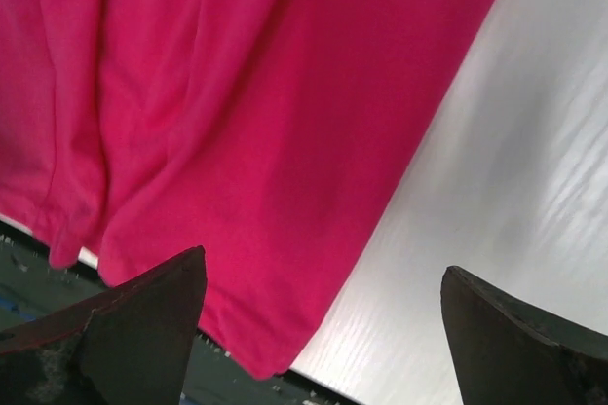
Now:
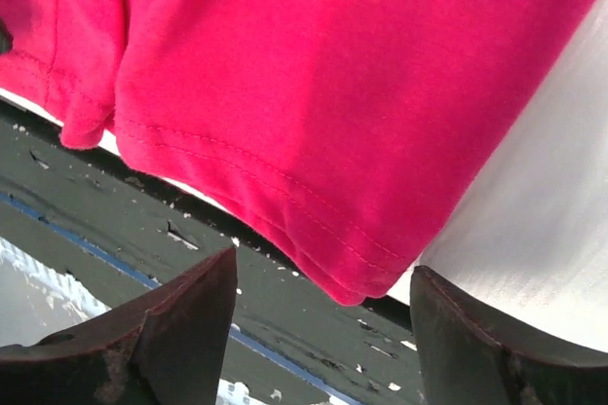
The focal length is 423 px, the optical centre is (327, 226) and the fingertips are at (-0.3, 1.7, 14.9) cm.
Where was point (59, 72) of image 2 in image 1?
[49, 206]
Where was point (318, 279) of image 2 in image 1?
[241, 362]
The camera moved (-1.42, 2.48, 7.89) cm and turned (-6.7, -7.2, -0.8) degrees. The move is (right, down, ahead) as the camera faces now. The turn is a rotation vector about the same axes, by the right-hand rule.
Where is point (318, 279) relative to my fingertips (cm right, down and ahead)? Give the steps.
In image 1: (241, 362)
Lens distortion: small
Corrected for the turn = (241, 362) rotated by (6.7, 7.2, 0.8) degrees = (296, 306)
Parallax in y = 306 - 279 = 27 px
Pixels from centre = 306 - 226 = 80 px
Depth = (focal length * move down - pixels from centre * move ahead) / parallax = (423 * 2.48 - 80 * 7.89) / 27 = (1049.04 - 631.2) / 27 = 417.84 / 27 = 15.5 cm
Right of the camera = (x - centre x) * depth / focal length = (318 - 327) * 15.5 / 423 = -0.3 cm
Down from the camera = (y - centre y) * depth / focal length = (279 - 226) * 15.5 / 423 = 1.9 cm
Offset = (right, down, depth) - fingertips = (-0.3, 1.9, 15.5) - (-0.3, 1.7, 14.9) = (0.0, 0.2, 0.6) cm
If I closed now, would that point be between the fingertips? yes
